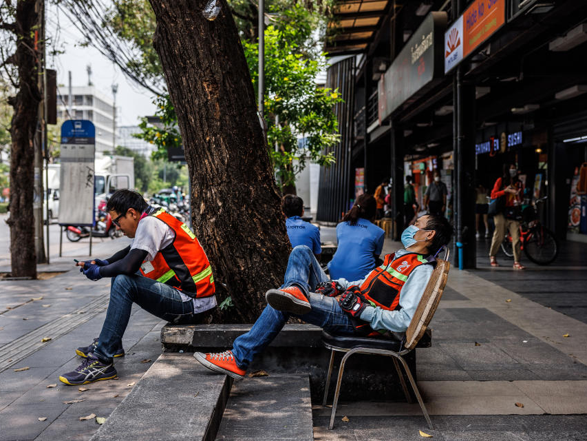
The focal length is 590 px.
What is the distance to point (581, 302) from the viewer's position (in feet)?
24.5

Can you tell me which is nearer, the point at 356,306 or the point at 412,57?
the point at 356,306

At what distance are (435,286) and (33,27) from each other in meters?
9.06

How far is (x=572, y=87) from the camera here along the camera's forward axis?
11749mm

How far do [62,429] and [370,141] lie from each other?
68.0ft

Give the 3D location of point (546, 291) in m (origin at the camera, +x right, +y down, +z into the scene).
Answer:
(3.48, 0.98, 8.23)

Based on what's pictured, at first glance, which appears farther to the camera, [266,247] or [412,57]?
[412,57]

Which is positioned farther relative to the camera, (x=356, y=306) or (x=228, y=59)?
(x=228, y=59)

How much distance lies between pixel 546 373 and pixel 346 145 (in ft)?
73.1

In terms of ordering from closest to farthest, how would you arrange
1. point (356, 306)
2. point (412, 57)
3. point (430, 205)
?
point (356, 306) < point (412, 57) < point (430, 205)

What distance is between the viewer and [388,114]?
16.1m

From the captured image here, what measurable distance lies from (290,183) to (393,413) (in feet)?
40.0

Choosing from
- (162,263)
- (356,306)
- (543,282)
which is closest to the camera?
(356,306)

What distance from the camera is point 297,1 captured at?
43.1 feet

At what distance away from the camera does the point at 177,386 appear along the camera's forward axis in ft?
11.2

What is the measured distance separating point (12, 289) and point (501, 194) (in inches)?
323

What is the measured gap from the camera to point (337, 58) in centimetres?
2741

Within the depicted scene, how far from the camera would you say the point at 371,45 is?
21.5 metres

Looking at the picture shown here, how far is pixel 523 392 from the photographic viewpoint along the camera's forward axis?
4202 millimetres

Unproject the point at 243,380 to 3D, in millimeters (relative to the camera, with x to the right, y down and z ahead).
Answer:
(-327, 1054, 3915)

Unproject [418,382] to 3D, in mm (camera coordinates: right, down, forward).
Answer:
(936, 1206, 4456)

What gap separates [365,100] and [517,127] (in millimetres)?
6797

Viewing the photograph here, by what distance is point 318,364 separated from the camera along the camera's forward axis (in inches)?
161
